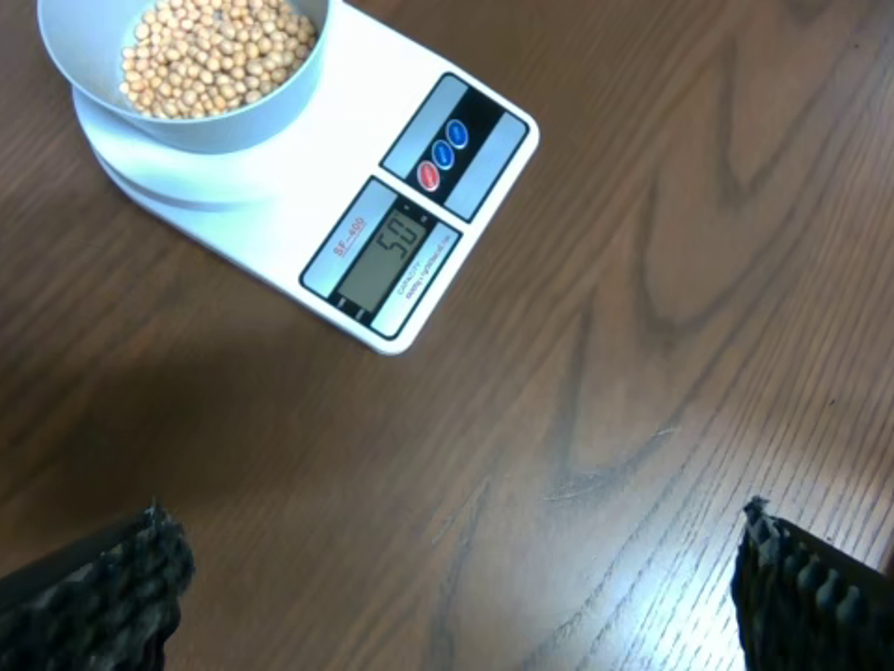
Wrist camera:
- How far must you still advance to be level with the scale at column 347, row 207?
A) 228 millimeters
B) 509 millimeters
C) 341 millimeters
- A) 228 millimeters
- Relative to my gripper, is the scale at column 347, row 207 on the left or the right?
A) left
B) right
- A) left
- How far is the bowl at column 86, row 27 displaced sideways from the gripper fingers?
A) left 166 millimeters
B) right 166 millimeters
- A) left 166 millimeters
- Give the along-axis distance from the fingertip plane to the bowl at column 86, row 27.
A) 151 millimeters
B) 223 millimeters
- B) 223 millimeters
